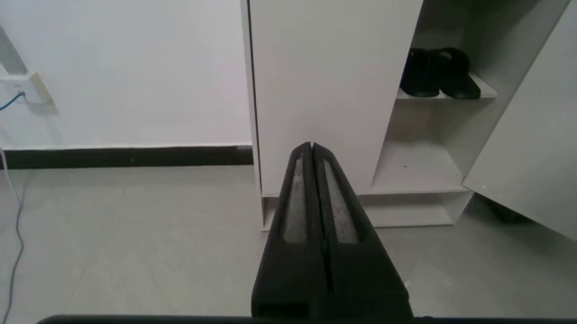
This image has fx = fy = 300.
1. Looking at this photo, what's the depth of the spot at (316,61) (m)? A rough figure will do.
0.50
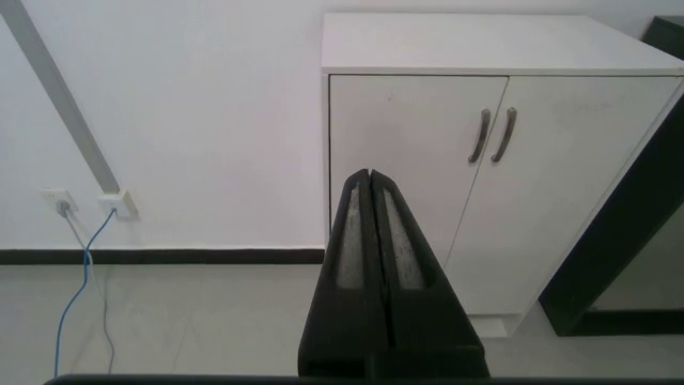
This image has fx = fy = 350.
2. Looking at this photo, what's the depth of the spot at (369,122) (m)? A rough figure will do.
0.55
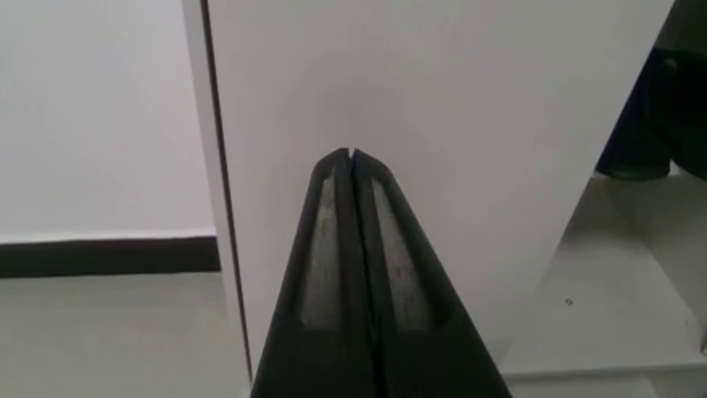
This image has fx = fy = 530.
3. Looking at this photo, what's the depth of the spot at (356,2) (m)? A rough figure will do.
0.27
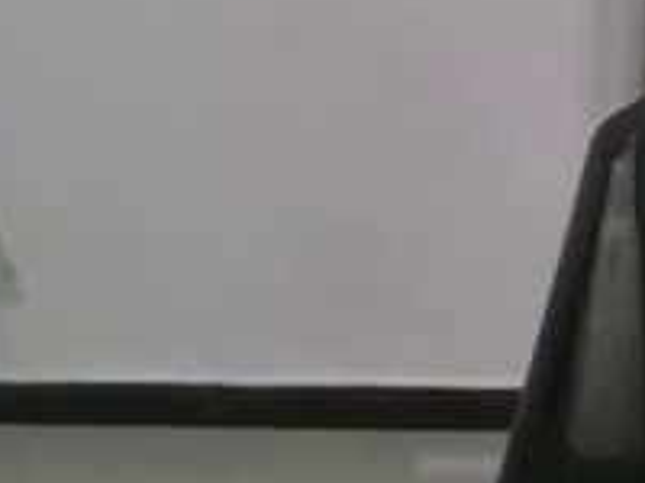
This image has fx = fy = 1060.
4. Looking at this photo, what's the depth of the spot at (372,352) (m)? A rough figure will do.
1.17
